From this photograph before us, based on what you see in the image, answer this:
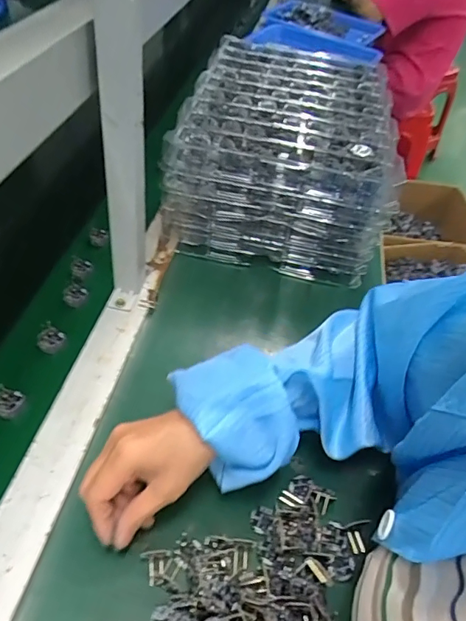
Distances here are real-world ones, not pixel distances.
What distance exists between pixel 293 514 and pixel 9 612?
232 mm

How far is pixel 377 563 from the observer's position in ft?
1.041

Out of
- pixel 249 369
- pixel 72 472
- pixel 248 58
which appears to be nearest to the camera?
pixel 249 369

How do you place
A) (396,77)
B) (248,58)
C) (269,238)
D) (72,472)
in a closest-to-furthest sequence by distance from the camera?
(72,472), (269,238), (248,58), (396,77)

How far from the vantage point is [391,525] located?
31.7 cm

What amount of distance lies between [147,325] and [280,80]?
42.6 centimetres

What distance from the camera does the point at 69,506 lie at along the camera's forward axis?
1.340 ft

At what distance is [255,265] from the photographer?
0.656m

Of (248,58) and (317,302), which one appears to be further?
(248,58)

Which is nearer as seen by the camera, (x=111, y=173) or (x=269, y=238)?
(x=111, y=173)

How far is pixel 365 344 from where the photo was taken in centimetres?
43.2

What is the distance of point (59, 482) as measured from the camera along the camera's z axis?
429 millimetres

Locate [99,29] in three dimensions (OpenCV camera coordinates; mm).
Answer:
(-107, -227, 384)

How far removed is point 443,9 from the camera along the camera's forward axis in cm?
161.0

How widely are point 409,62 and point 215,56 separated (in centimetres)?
126.6

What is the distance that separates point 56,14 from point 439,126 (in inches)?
89.44

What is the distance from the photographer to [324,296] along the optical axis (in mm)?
662

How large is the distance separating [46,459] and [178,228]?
1.093ft

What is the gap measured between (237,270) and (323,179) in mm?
174

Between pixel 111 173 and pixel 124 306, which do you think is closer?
pixel 111 173

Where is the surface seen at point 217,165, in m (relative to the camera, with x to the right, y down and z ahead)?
(-0.018, -0.172, 0.564)

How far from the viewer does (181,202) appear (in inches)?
23.71

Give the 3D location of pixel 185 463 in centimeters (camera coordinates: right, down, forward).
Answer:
(-3.7, 11.9, 37.1)
